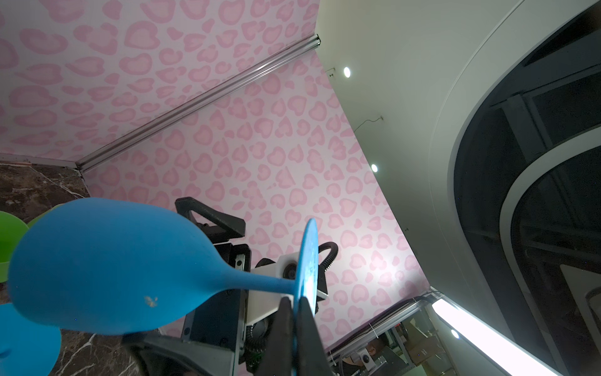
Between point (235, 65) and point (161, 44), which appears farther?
point (235, 65)

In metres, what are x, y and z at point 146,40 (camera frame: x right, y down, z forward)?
(-0.330, -0.313, 0.475)

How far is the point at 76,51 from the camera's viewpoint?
1.371 ft

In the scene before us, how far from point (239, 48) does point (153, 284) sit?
28.10 inches

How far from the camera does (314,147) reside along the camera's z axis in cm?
82.9

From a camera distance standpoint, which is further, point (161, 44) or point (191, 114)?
point (191, 114)

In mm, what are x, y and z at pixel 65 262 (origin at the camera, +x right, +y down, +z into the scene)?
(-117, 36, 108)

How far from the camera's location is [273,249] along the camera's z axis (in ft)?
2.700

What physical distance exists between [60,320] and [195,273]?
76 millimetres

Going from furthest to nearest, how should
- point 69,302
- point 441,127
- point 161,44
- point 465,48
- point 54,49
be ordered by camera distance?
point 441,127 → point 465,48 → point 161,44 → point 54,49 → point 69,302

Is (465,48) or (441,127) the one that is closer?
(465,48)

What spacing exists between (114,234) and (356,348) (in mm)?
947

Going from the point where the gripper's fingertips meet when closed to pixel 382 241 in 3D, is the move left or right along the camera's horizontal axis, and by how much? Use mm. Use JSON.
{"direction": "right", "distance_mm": 366}

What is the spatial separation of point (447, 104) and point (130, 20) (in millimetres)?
1991

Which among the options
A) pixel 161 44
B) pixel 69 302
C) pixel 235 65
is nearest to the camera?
pixel 69 302

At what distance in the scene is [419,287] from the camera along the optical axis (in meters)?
0.839

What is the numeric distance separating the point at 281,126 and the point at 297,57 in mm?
254

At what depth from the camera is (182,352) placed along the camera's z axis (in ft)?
0.450

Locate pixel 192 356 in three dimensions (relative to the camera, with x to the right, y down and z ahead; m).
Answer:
(-0.067, 0.106, 0.142)

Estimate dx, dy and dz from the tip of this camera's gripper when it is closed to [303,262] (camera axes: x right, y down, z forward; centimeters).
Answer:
(0.6, -1.7, 0.7)

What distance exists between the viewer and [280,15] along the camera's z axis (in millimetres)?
622

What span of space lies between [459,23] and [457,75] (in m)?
0.296

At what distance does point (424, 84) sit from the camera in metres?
1.745

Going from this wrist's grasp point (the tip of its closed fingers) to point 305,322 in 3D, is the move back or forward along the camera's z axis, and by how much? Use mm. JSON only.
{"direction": "back", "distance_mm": 19}

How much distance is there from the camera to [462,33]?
4.375ft

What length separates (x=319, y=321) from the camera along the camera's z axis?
82.7 cm

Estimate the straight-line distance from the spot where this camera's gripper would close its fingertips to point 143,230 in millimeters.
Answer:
92
